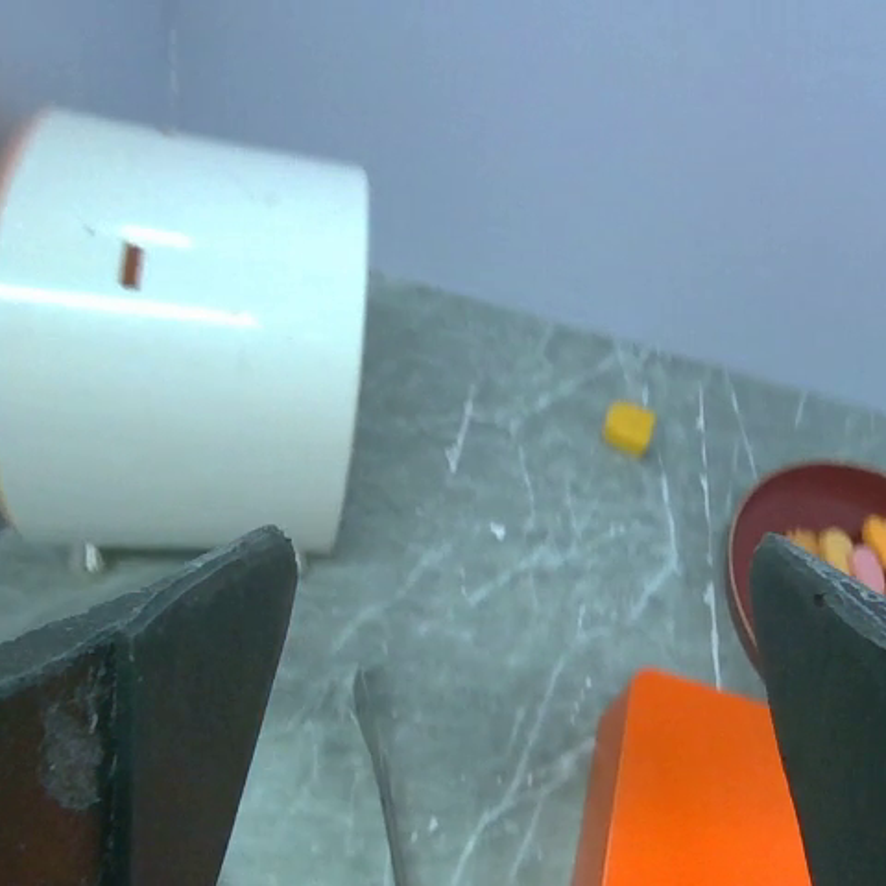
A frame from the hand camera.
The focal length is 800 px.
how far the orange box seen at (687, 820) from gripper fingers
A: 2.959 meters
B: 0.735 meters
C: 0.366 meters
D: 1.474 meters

C: 0.366 meters

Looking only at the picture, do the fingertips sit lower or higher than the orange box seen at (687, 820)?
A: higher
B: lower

A: higher

